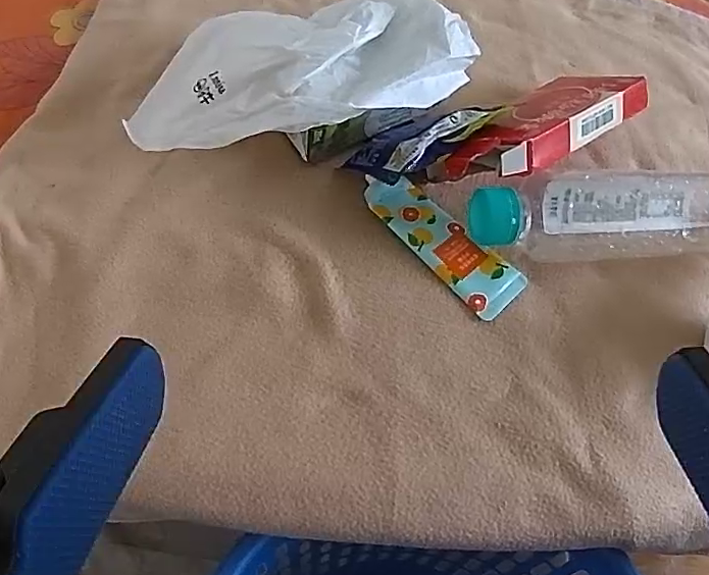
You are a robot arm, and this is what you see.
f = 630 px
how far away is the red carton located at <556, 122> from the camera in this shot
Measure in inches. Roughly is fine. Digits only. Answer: 13
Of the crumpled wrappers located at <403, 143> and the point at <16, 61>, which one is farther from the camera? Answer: point at <16, 61>
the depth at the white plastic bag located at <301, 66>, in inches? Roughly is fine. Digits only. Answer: 12
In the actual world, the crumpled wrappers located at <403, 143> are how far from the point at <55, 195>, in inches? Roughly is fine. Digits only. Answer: 8
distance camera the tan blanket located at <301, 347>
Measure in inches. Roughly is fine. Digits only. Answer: 12
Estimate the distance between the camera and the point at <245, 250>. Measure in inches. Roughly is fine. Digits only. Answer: 13
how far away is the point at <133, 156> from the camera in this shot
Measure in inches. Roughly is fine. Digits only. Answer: 14
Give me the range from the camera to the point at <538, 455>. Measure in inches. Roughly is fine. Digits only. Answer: 11
